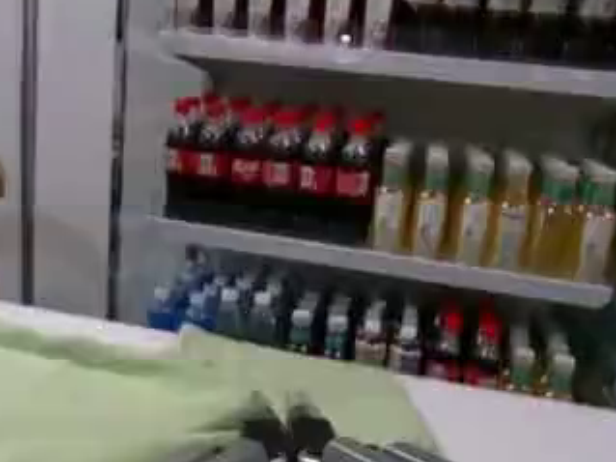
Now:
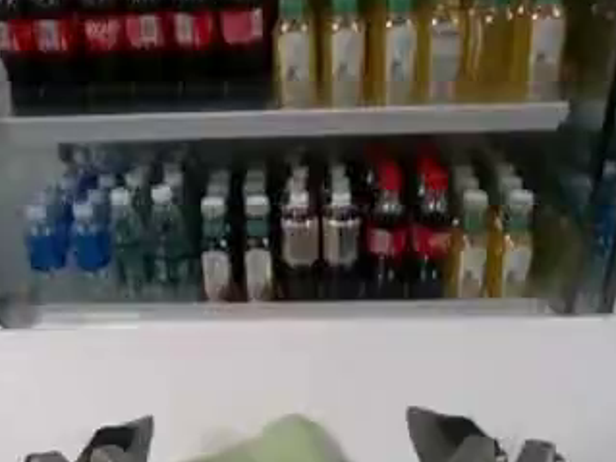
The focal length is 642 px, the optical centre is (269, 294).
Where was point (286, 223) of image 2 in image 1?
[359, 342]
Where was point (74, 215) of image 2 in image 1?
[190, 301]
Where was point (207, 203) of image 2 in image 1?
[297, 314]
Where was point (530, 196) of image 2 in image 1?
[572, 360]
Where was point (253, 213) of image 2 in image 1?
[334, 329]
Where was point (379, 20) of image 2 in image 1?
[460, 196]
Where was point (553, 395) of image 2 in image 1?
[474, 421]
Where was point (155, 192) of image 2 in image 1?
[258, 296]
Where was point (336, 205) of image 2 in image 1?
[404, 337]
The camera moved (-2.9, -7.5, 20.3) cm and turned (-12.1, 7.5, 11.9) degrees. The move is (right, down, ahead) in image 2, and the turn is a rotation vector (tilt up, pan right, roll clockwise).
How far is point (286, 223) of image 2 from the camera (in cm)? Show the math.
In image 1: (359, 342)
Lens distortion: small
Without the rotation = (359, 342) rotated by (12.1, -7.5, -11.9) degrees = (269, 196)
Shift in y = 196 - 223 = -27 px
Pixels from centre = 196 - 294 = -98 px
Depth = (focal length * move down - pixels from centre * move ahead) / shift = (642 * (-7.5) - (-98) * 20.3) / (-27) = (-4815 - (-1989.4)) / (-27) = -2825.6 / (-27) = 104.7 cm
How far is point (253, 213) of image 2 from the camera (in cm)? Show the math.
In image 1: (334, 329)
Lens distortion: small
Without the rotation = (334, 329) rotated by (12.1, -7.5, -11.9) degrees = (242, 188)
Shift in y = 188 - 213 = -25 px
Pixels from centre = 188 - 294 = -106 px
Depth = (focal length * move down - pixels from centre * move ahead) / shift = (642 * (-7.5) - (-106) * 20.3) / (-25) = (-4815 - (-2151.8)) / (-25) = -2663.2 / (-25) = 106.5 cm
